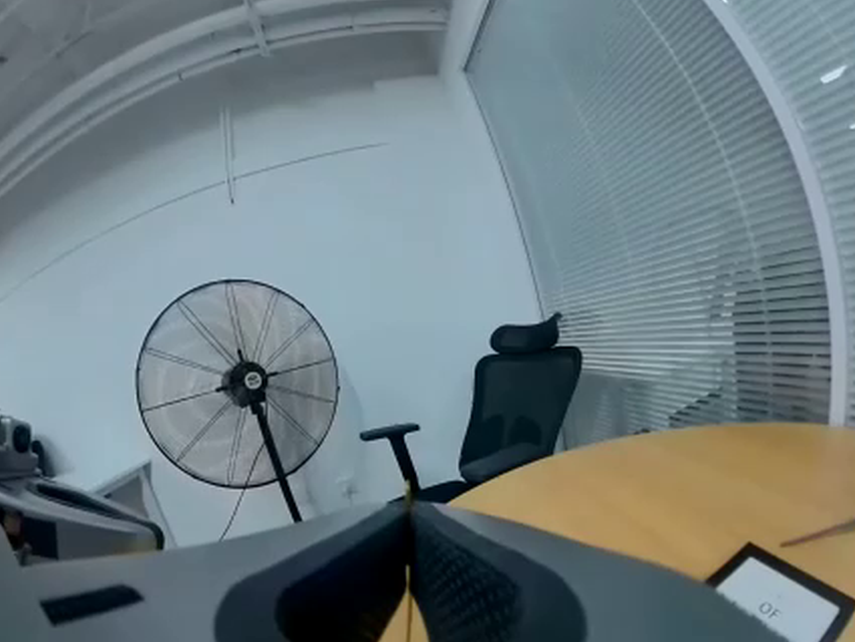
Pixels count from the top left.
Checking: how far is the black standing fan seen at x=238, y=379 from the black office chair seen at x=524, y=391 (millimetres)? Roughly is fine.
Approximately 1065 millimeters
